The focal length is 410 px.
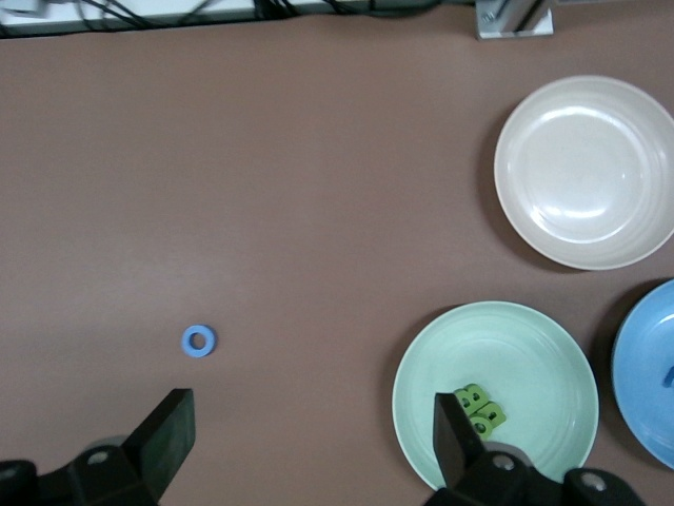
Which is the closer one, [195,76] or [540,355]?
[540,355]

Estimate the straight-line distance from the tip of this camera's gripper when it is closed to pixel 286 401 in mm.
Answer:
263

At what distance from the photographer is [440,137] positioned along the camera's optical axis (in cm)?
43.0

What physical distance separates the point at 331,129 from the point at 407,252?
153 mm

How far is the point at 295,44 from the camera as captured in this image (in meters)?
0.440

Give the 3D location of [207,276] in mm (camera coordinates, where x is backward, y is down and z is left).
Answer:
(-421, 20, 136)

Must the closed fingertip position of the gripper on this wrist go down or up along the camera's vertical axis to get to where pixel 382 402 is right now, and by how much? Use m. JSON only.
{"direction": "down", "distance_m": 0.083}

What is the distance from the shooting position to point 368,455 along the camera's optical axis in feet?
1.331

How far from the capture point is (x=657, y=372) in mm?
393

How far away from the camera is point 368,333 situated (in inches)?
16.34

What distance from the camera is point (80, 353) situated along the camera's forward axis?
16.34 inches

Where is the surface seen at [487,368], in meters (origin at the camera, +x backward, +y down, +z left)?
(-0.406, 0.111, -0.146)

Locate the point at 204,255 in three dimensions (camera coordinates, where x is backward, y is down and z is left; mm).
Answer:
(-422, -2, 140)

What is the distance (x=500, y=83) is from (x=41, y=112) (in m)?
0.494

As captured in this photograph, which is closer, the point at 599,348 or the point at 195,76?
the point at 599,348

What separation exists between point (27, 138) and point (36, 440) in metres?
0.313

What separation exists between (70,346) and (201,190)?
0.209m

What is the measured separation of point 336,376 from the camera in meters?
0.412

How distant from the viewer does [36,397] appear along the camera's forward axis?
412 millimetres

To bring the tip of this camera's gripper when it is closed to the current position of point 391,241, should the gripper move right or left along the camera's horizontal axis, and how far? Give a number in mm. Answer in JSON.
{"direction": "right", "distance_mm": 63}

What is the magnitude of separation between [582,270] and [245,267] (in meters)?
0.348

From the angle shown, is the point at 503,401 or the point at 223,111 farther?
the point at 223,111

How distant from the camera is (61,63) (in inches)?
17.31

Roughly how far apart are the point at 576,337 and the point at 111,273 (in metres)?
0.483

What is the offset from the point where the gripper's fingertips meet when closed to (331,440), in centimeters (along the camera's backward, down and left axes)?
(-24.3, 12.0, -0.1)
